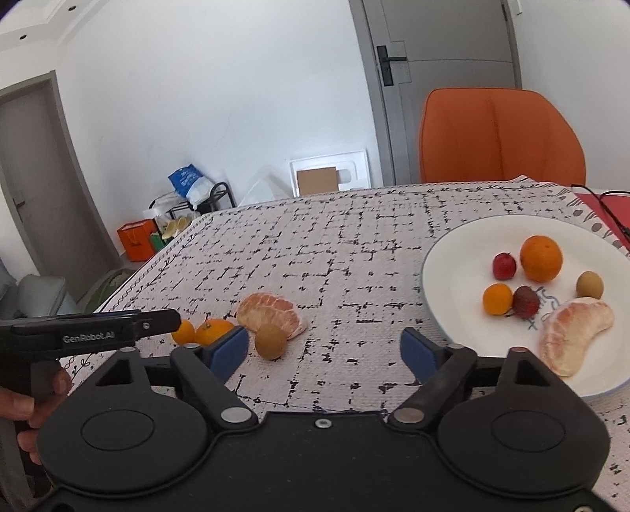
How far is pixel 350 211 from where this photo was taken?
1.330ft

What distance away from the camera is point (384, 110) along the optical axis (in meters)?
1.39

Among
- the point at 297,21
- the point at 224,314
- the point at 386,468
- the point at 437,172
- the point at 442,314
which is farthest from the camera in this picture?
the point at 297,21

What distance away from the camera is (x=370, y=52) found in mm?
1226

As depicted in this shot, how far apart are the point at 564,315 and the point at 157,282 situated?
0.45 metres

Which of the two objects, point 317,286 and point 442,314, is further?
point 317,286

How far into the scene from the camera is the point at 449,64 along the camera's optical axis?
1159 mm

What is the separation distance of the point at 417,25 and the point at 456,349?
5.398 feet

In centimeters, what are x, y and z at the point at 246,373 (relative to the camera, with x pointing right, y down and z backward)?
(-5.8, 8.6, -20.7)

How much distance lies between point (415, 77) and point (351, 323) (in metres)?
1.50

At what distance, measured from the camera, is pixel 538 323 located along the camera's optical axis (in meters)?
0.17

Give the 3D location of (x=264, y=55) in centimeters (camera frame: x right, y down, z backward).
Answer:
(-32.6, -115.8, -133.9)

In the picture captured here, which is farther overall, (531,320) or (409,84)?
(409,84)

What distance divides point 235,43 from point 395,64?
920mm

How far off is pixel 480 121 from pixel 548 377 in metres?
0.71

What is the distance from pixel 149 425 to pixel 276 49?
1763mm

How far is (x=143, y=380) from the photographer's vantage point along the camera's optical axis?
0.06m

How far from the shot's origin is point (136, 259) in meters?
2.16

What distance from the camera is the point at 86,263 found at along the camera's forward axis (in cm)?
197.5

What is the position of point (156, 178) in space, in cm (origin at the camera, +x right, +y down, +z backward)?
(-126.6, -63.1, -191.6)

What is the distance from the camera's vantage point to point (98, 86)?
1.53 m

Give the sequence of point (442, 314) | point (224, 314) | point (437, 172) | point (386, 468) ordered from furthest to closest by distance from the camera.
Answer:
point (437, 172) → point (224, 314) → point (442, 314) → point (386, 468)
